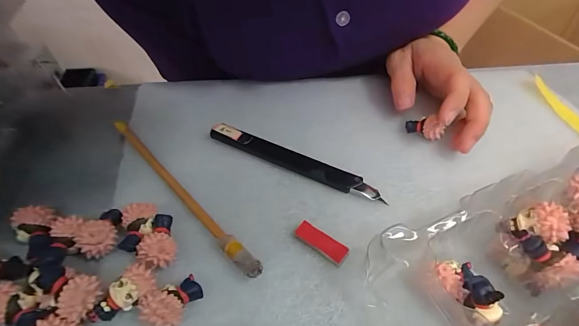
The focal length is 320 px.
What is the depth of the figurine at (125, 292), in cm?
16.1
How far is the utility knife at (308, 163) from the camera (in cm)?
24.0
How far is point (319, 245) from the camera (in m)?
0.192
